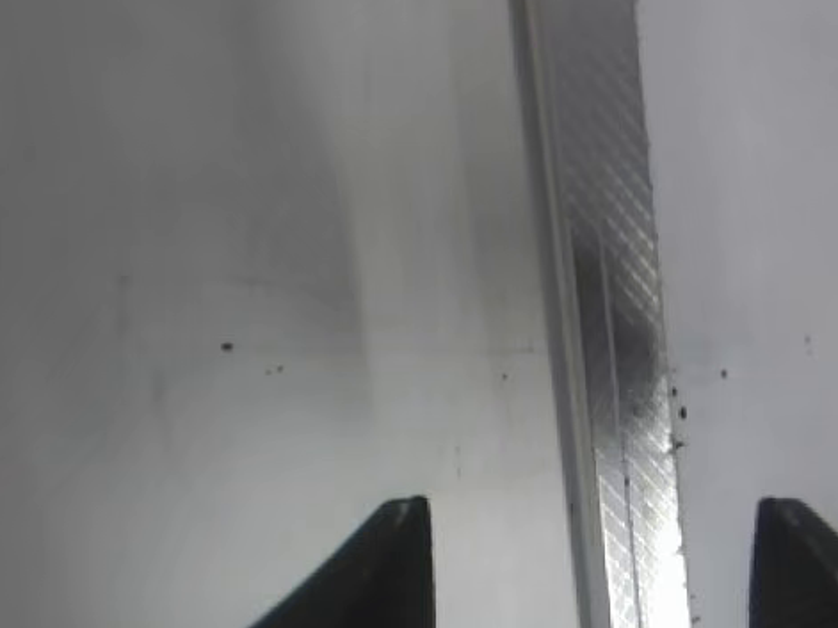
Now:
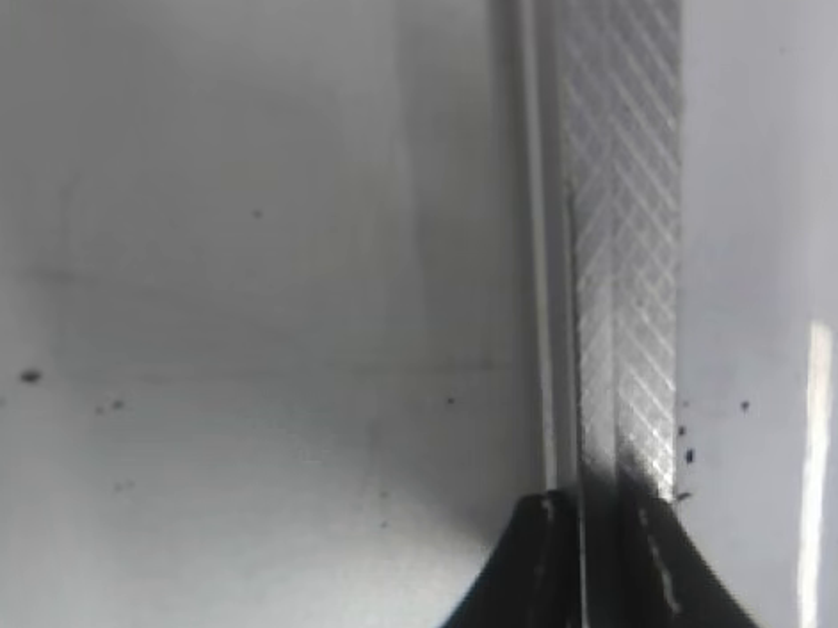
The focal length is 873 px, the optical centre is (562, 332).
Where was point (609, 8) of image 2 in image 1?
[594, 88]
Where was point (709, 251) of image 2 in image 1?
[684, 256]
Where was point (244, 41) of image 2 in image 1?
[365, 122]
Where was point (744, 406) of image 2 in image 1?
[723, 373]
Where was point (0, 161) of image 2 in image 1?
[222, 196]
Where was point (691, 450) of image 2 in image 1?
[683, 408]
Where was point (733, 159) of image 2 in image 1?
[697, 190]
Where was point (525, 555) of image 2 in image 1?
on the gripper
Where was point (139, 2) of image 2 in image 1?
[306, 101]
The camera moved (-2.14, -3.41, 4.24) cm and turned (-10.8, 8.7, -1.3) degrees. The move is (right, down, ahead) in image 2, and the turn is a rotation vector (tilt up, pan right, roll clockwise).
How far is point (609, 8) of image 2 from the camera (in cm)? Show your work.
Match in image 1: (594, 88)
Lens distortion: small
Without the rotation = (594, 88) rotated by (10.8, -8.7, 1.3) degrees = (466, -105)
Disparity in x = 466 - 609 = -143 px
Pixels from centre = 466 - 562 = -96 px
Depth = (focal length * move right - pixels from centre * move ahead) / disparity = (873 * (-2.14) - (-96) * 4.24) / (-143) = (-1868.22 - (-407.04)) / (-143) = -1461.18 / (-143) = 10.2 cm
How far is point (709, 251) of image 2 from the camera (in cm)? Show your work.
Match in image 1: (684, 256)
Lens distortion: small
Without the rotation = (684, 256) rotated by (10.8, -8.7, 1.3) degrees = (556, 88)
Disparity in y = 88 - 251 = -163 px
Pixels from centre = 88 - 332 = -244 px
Depth = (focal length * move down - pixels from centre * move ahead) / disparity = (873 * (-3.41) - (-244) * 4.24) / (-163) = (-2976.93 - (-1034.56)) / (-163) = -1942.37 / (-163) = 11.9 cm
